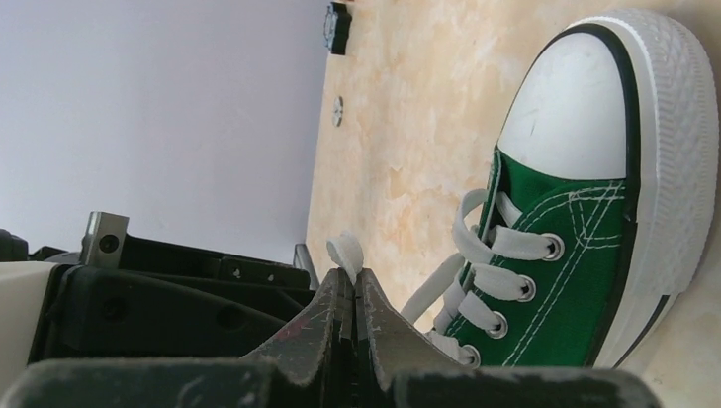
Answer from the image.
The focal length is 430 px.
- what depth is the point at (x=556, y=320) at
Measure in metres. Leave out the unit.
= 0.144
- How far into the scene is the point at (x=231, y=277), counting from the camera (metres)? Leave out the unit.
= 0.168
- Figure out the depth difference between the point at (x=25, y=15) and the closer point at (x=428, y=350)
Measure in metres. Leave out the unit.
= 0.489
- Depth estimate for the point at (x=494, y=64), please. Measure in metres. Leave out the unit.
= 0.252
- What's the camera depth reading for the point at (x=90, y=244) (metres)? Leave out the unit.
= 0.134
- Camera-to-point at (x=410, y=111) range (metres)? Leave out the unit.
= 0.358
